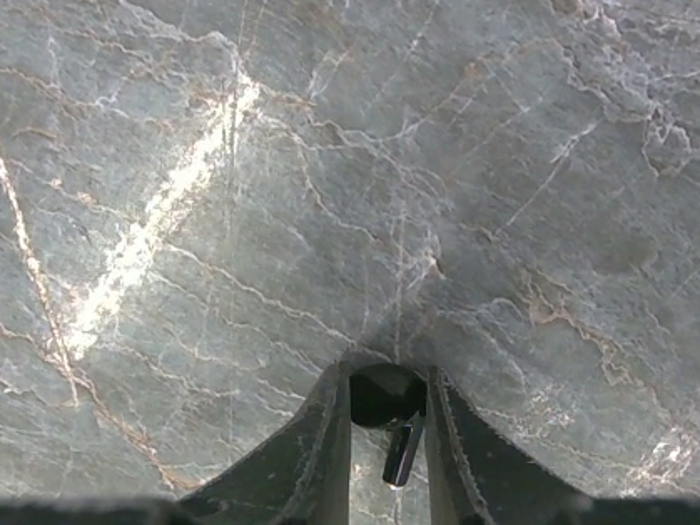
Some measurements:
So how far away from us is the grey marble-pattern tabletop located at column 620, row 141 in this picture? Answer in cm. Digits only.
Answer:
13.8
the depth at point column 15, row 22? Answer in cm. Digits only.
Answer:
14.5
What's the camera's distance to point column 324, row 390? Answer in cm. Digits only.
Answer:
12.6
Find the depth of point column 386, row 19. Answer in cm. Digits only.
Answer:
13.8
How far away does point column 226, row 10 sit from the point where this was shot? Answer in cm. Digits only.
Answer:
14.1
